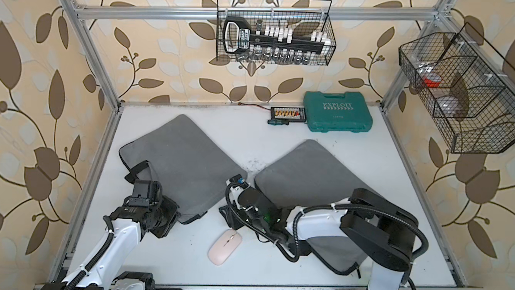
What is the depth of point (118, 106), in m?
1.27
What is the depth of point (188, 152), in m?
1.04
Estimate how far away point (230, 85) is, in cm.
119.4
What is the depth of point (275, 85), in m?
1.20
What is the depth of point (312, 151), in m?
1.06
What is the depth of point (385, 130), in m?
1.14
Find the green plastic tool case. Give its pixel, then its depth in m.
(349, 112), 1.143 m
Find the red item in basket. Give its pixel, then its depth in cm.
(431, 80), 82.1 cm
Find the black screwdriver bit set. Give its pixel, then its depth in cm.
(279, 115), 117.4 cm
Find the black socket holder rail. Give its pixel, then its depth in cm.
(238, 38), 86.8 cm
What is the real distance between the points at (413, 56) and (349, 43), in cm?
23.4
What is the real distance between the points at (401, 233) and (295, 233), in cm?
22.3
